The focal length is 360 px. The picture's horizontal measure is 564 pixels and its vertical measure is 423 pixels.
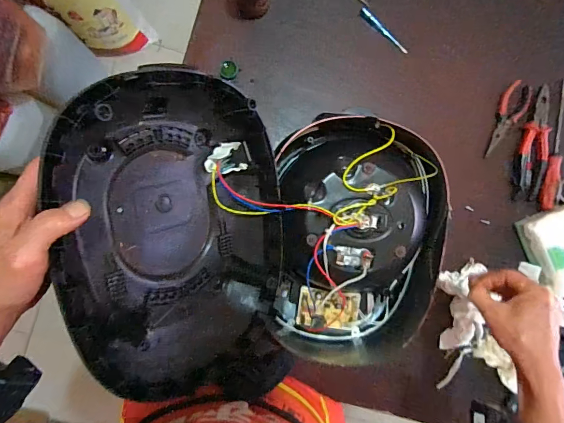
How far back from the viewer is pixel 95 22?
45.25 inches

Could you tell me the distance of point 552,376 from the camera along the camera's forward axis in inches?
15.81

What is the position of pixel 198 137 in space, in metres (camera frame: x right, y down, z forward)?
(-0.100, -0.089, 0.433)

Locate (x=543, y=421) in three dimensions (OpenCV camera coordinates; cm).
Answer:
(27.6, 22.2, 38.4)

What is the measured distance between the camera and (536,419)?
1.271 ft

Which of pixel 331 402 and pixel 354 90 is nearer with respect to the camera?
pixel 331 402

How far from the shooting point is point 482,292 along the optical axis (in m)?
0.465

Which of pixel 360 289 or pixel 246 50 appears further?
pixel 246 50

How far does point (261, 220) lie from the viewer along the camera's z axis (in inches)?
19.44

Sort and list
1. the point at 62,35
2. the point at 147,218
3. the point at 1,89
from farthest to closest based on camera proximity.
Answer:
the point at 62,35
the point at 1,89
the point at 147,218

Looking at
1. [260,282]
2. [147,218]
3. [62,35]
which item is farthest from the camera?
[62,35]

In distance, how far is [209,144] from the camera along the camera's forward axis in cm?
44.6

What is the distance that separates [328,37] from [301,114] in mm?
152

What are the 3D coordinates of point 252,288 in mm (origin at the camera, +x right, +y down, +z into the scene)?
(-41, 104, 491)

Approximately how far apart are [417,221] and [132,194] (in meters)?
0.363

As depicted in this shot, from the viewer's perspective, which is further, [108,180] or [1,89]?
[1,89]

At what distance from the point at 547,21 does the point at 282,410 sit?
2.977 feet

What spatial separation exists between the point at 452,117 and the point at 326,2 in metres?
0.322

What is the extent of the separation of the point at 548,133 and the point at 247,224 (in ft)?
1.919

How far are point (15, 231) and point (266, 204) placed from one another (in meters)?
0.266

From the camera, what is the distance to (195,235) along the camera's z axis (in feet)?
1.486

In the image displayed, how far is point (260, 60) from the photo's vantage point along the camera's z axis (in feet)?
2.221

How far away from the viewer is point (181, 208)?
43.7cm
